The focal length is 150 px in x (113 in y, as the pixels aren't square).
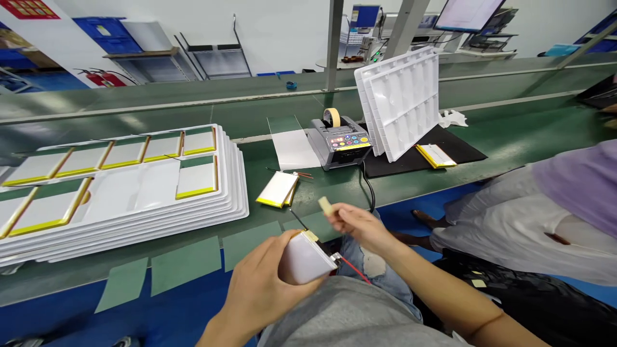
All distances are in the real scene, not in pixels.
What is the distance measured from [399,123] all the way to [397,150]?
4.17 inches

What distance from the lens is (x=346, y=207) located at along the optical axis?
24.9 centimetres

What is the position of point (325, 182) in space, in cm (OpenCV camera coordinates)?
(2.9, 3.6, 43.2)

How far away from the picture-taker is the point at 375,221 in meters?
0.226

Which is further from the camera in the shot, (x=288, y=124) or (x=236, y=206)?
(x=288, y=124)

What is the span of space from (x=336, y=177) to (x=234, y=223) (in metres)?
0.300

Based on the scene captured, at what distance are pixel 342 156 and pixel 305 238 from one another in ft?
0.863

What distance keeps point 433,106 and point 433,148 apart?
236 mm

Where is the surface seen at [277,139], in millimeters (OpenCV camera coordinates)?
(-139, -162, 548)

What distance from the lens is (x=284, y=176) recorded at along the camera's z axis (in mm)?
398

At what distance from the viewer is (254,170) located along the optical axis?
45.3 centimetres

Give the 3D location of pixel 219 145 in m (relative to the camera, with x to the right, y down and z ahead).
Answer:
(-0.229, -0.086, 0.361)

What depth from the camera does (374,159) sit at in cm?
47.5

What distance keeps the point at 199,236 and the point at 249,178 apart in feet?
0.664

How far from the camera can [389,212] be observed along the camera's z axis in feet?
3.732

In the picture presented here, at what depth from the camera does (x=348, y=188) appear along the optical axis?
1.379ft

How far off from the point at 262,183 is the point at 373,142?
1.169ft

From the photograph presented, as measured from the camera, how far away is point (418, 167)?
472 mm

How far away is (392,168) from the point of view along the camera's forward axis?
1.526 ft
